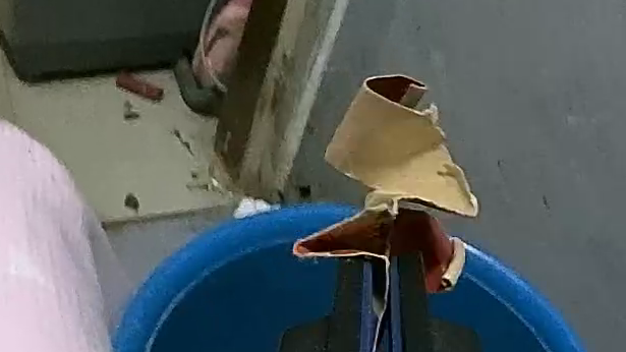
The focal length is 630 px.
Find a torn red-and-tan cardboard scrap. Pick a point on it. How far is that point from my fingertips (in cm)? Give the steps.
Where the fingertips would meet: pixel (370, 274), depth ≈ 13.1 cm
Torn red-and-tan cardboard scrap: pixel (387, 144), depth ≈ 13.7 cm
Forward = object depth − fingertip depth = 13.7 − 13.1 = 0.6 cm
Right of the fingertips ≈ 0.4 cm
Down from the fingertips ≈ -2.8 cm
Distance = √(forward² + right² + down²) = √(0.6² + 0.4² + (-2.8)²) = 2.9 cm
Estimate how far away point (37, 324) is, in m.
0.17
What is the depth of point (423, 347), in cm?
9.0
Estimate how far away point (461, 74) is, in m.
0.82
